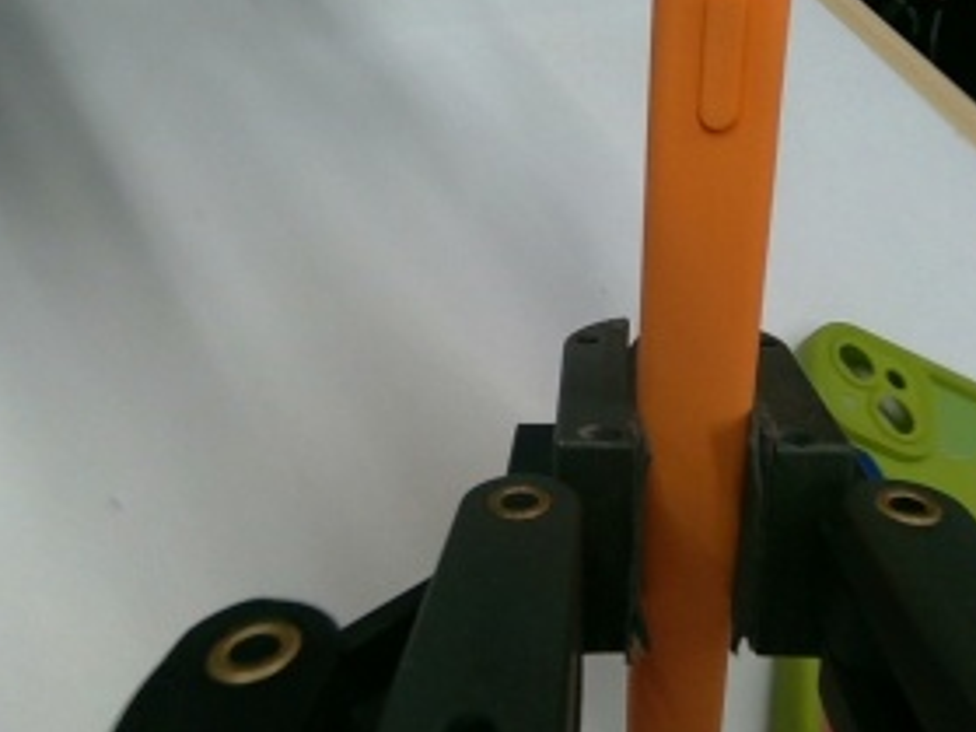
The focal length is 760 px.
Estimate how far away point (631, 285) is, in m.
0.223
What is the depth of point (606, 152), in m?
0.256
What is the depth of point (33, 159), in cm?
17.8
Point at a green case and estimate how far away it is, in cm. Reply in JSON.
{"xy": [925, 432], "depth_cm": 21.3}
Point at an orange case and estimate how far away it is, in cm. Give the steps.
Pixel: (711, 169)
Edge pixels: (642, 323), (761, 327)
Size in the image = √((761 - 642)² + (327 - 323)²) = 119 px
Physical size ≈ 1.2 cm
Depth = focal length · physical size / size in the image = 760 · 1.2 / 119 = 7.7 cm
